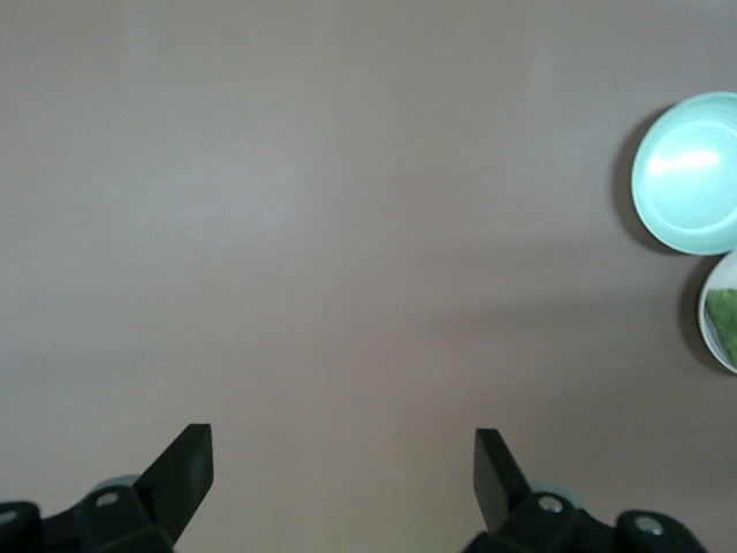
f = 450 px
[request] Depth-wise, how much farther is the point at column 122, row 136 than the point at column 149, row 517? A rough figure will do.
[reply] 485mm
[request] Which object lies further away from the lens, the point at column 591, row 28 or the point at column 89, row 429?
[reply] the point at column 89, row 429
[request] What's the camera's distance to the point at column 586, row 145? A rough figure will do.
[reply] 579mm
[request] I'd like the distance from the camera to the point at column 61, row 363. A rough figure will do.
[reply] 636mm
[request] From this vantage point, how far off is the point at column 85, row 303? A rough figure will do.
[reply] 622mm
